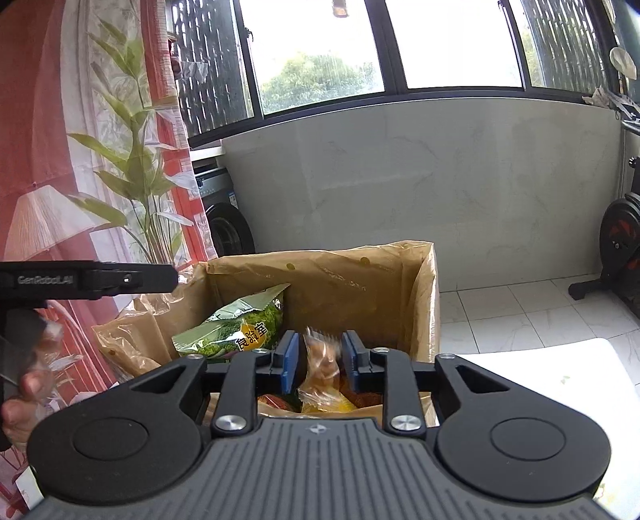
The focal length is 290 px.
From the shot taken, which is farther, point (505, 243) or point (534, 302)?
point (505, 243)

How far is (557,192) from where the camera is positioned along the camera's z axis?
113.4cm

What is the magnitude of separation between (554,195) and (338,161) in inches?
44.66

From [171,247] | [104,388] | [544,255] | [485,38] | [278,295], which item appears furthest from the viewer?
[544,255]

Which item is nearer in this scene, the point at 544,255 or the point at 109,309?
the point at 109,309

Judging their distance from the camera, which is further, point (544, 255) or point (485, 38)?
point (544, 255)

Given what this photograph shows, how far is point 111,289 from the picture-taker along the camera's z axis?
144 millimetres

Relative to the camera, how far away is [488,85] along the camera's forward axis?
3.735 ft

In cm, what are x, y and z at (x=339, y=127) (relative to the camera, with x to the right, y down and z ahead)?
(9.7, -63.2, 128.1)

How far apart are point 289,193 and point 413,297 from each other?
1.274 metres

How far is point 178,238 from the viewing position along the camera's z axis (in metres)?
0.748

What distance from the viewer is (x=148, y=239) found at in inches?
25.54

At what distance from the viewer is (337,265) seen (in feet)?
1.038

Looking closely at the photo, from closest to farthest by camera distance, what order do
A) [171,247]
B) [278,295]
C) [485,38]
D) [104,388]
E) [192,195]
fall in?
[278,295], [104,388], [171,247], [192,195], [485,38]

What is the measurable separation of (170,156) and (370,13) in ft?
4.129

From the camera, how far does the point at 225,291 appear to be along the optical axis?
1.253 feet

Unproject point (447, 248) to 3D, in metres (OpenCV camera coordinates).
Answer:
(0.649, -0.083, 1.409)

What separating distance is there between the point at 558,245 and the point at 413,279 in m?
1.549

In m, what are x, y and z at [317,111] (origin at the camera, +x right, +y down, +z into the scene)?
(-0.007, -0.763, 1.350)

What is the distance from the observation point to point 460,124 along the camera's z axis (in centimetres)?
114.7

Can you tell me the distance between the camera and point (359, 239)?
58.43 inches

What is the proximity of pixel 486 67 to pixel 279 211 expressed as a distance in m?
1.351

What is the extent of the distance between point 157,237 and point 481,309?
4.479ft
